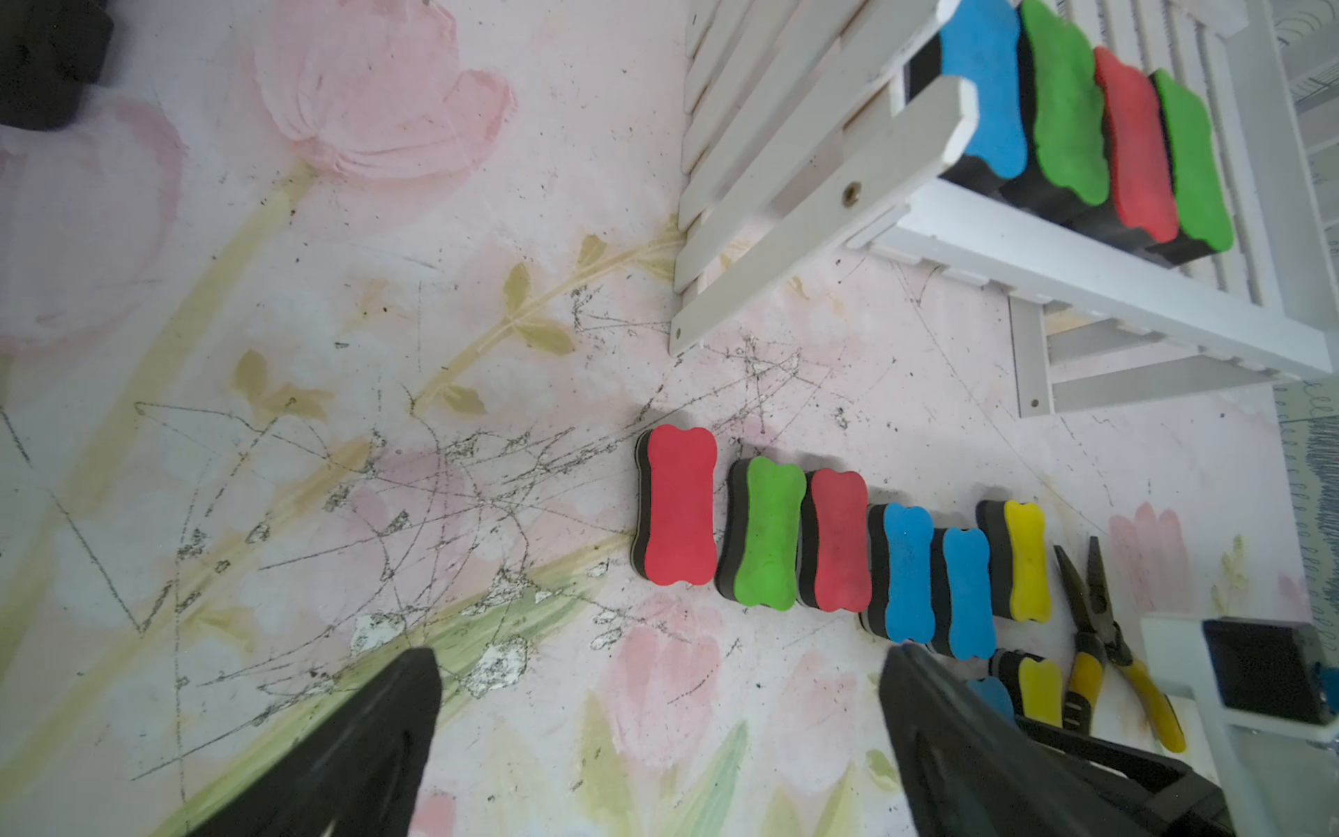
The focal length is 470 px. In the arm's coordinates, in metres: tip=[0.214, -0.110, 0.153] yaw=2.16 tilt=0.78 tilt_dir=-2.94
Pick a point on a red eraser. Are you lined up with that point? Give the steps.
Red eraser: pixel (1141, 169)
Spot straight below the gripper: (558, 591)
Offset right in the image ≈ 0.178 m
Offset up in the image ≈ 0.143 m
Image right, in the arm's axes = (cos(yaw), sin(yaw)) = (cos(2.16), sin(2.16)) = (-0.556, 0.831)
Image up, in the arm's axes = (-sin(yaw), cos(yaw)) = (-0.831, -0.556)
Move = offset right × image right + offset up × image up = 0.178 × (-0.556, 0.831) + 0.143 × (-0.831, -0.556) = (-0.218, 0.068) m
Target = tip + move = (0.214, -0.110) + (-0.218, 0.068) = (-0.004, -0.042) m
Distance to move = √((-0.218)² + 0.068²) = 0.228 m
Lined up (within 0.02 m)? 0.228 ≥ 0.02, so no
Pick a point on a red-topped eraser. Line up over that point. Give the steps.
Red-topped eraser: pixel (676, 455)
Spot straight below the gripper: (558, 591)
Offset right in the image ≈ 0.052 m
Offset up in the image ≈ 0.060 m
Image right, in the arm's axes = (cos(yaw), sin(yaw)) = (cos(2.16), sin(2.16)) = (-0.556, 0.831)
Image up, in the arm's axes = (-sin(yaw), cos(yaw)) = (-0.831, -0.556)
Move = offset right × image right + offset up × image up = 0.052 × (-0.556, 0.831) + 0.060 × (-0.831, -0.556) = (-0.079, 0.010) m
Target = tip + move = (0.214, -0.110) + (-0.079, 0.010) = (0.135, -0.100) m
Distance to move = √((-0.079)² + 0.010²) = 0.080 m
Lined up already (within 0.02 m)? 0.080 ≥ 0.02, so no
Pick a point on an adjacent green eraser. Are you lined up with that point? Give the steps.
Adjacent green eraser: pixel (755, 577)
Spot straight below the gripper: (558, 591)
Offset right in the image ≈ 0.095 m
Offset up in the image ≈ 0.005 m
Image right, in the arm's axes = (cos(yaw), sin(yaw)) = (cos(2.16), sin(2.16)) = (-0.556, 0.831)
Image up, in the arm's axes = (-sin(yaw), cos(yaw)) = (-0.831, -0.556)
Move = offset right × image right + offset up × image up = 0.095 × (-0.556, 0.831) + 0.005 × (-0.831, -0.556) = (-0.057, 0.076) m
Target = tip + move = (0.214, -0.110) + (-0.057, 0.076) = (0.157, -0.034) m
Distance to move = √((-0.057)² + 0.076²) = 0.095 m
Lined up (within 0.02 m)? 0.095 ≥ 0.02, so no
